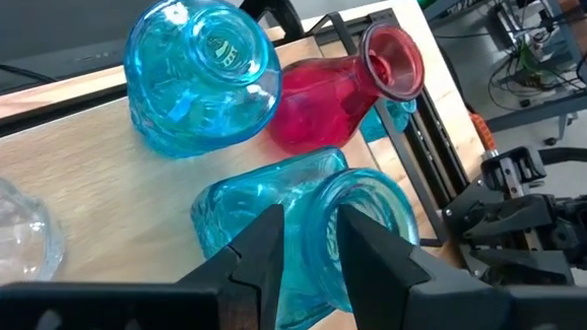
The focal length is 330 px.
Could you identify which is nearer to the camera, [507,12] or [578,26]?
[578,26]

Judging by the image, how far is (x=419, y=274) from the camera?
6.3 cm

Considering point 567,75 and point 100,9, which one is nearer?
point 100,9

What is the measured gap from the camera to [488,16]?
229.7 centimetres

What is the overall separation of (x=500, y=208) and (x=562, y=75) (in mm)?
2423

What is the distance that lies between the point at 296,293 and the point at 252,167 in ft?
0.397

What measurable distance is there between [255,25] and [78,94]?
25.5 cm

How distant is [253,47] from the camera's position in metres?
0.132

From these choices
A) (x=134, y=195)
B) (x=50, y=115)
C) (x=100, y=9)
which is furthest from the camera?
(x=100, y=9)

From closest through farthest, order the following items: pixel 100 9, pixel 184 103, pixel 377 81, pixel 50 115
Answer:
pixel 184 103 < pixel 377 81 < pixel 50 115 < pixel 100 9

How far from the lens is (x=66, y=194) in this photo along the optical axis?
17.0 cm

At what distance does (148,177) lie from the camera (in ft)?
0.632

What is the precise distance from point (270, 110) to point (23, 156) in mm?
131

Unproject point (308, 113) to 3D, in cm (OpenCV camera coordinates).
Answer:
(0.9, -3.2, 20.3)

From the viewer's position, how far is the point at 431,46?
0.609 metres

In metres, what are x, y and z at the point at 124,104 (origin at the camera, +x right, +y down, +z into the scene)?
(-0.102, -0.037, 0.194)

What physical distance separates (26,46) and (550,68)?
2.760m

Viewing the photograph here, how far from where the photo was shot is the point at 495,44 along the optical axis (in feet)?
7.499

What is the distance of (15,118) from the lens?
0.882ft

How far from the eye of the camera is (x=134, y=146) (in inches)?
7.56

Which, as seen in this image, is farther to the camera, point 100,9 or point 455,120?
point 100,9

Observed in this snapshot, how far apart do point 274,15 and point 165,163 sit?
0.298 metres

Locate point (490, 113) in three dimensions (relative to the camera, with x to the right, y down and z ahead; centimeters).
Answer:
(123.5, -32.6, 208.4)
